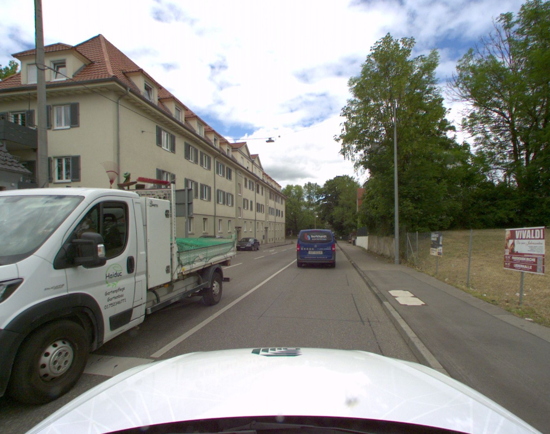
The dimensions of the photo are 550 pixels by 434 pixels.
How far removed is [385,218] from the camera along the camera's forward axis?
816 inches

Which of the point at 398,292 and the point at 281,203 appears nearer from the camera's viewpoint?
the point at 398,292

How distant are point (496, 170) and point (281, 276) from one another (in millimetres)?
20419

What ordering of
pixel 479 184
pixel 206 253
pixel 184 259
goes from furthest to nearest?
pixel 479 184 → pixel 206 253 → pixel 184 259

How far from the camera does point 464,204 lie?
21497 millimetres

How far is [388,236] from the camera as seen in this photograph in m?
19.9

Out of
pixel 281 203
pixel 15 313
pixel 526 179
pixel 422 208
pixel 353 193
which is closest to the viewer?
pixel 15 313

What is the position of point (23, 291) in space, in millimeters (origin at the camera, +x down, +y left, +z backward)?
(639, 2167, -2514)

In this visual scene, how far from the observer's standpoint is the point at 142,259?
407 cm

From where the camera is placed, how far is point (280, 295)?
7486 mm

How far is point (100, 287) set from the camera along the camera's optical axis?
10.8 ft

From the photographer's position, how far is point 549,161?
18782 mm

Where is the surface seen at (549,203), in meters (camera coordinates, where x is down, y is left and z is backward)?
(-0.86, -17.85, -19.60)

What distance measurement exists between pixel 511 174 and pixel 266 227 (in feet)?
116

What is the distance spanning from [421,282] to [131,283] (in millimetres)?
7973

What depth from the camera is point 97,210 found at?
3539mm

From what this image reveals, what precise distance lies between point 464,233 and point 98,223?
18618 mm

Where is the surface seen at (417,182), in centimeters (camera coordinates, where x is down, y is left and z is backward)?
(-177, -757, -1606)

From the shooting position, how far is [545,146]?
19.4 m

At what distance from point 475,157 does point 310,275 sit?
20.2 metres

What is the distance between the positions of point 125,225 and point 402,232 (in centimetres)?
1509

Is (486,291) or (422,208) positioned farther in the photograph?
(422,208)

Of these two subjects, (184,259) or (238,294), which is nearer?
(184,259)
